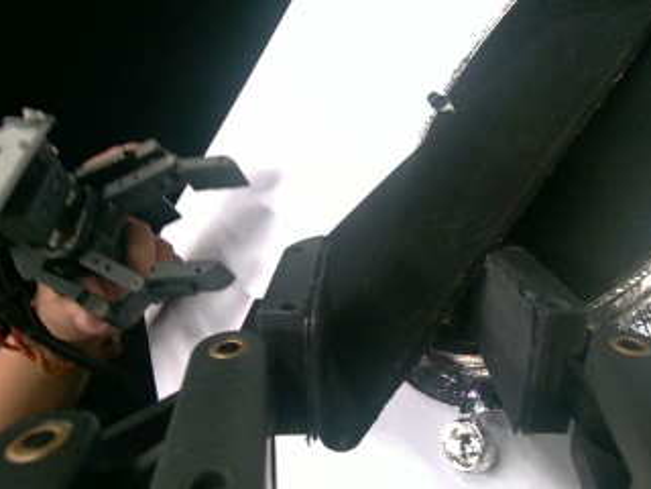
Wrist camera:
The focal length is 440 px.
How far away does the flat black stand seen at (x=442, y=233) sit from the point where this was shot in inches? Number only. 3.9
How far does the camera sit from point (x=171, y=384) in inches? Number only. 11.7
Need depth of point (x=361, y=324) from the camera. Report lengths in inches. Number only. 3.8
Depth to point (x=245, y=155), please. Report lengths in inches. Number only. 14.8
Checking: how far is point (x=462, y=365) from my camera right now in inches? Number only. 4.0
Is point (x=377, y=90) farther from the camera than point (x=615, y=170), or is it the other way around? point (x=377, y=90)
